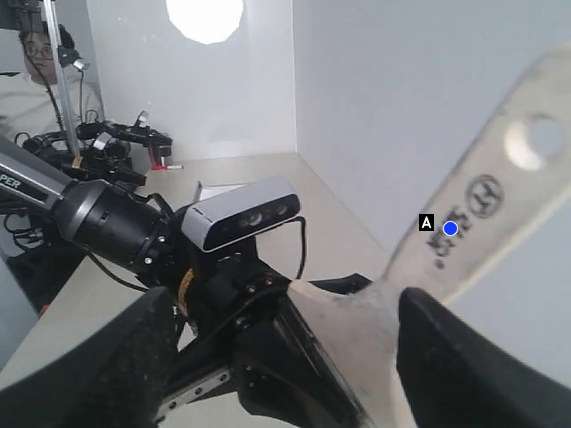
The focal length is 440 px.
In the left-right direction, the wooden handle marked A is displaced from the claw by 1.9 inches right.
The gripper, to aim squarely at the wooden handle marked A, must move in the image up.
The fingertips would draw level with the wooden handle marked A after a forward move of 0.6 inches.
